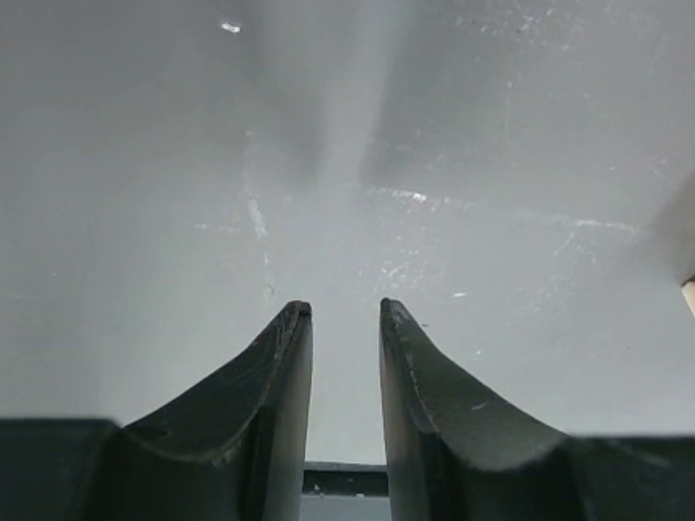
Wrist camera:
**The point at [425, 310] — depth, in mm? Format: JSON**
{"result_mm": 221}

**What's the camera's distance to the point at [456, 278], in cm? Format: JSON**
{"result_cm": 20.8}

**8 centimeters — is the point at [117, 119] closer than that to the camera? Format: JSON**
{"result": false}

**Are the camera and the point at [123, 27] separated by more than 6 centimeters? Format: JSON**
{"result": true}

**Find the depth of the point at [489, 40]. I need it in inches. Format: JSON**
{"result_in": 5.5}

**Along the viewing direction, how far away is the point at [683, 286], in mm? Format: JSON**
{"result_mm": 219}

